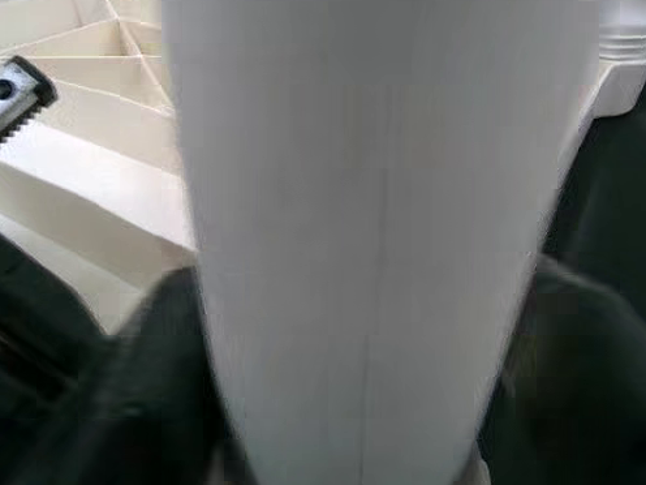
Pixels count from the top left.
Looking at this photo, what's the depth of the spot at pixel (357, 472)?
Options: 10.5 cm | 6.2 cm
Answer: 6.2 cm
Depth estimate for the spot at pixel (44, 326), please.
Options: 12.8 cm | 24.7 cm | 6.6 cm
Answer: 12.8 cm
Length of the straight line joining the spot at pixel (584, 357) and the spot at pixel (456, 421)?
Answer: 1.7 cm.
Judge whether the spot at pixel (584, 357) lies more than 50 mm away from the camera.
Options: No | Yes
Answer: Yes
